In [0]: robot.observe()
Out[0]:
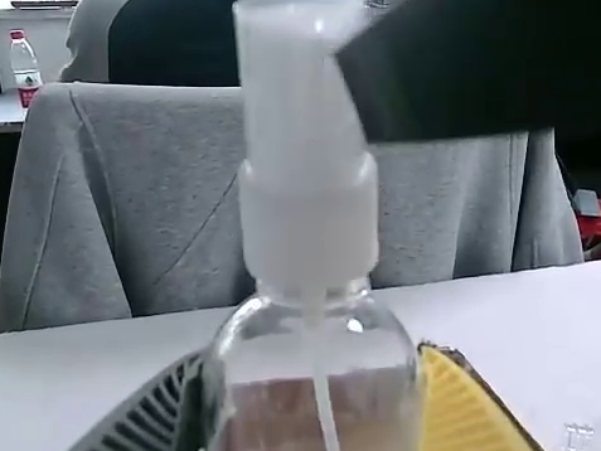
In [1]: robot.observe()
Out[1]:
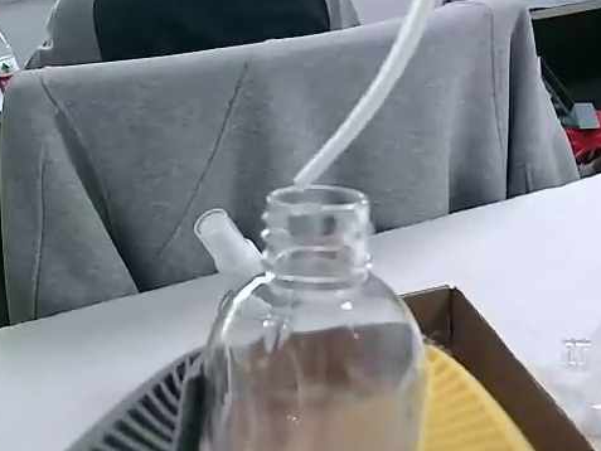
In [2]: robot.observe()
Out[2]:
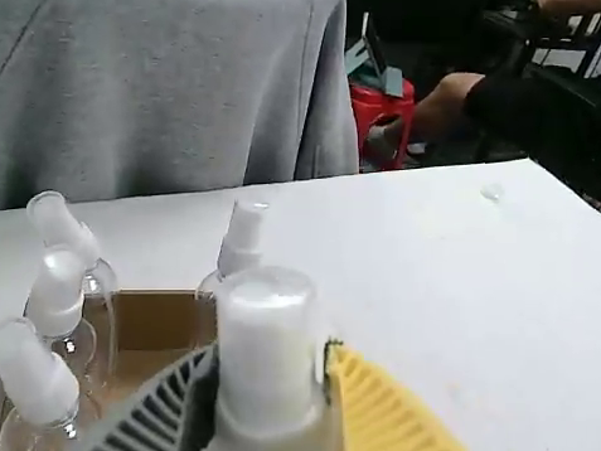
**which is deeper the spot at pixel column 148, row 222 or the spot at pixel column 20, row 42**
spot at pixel column 148, row 222

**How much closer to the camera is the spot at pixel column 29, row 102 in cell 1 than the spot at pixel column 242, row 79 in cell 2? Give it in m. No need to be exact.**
0.10

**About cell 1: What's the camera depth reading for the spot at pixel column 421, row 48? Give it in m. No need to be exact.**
0.49

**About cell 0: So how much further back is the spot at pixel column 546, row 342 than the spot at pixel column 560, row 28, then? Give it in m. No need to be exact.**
0.37

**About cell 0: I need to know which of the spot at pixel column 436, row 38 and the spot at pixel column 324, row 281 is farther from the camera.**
spot at pixel column 324, row 281

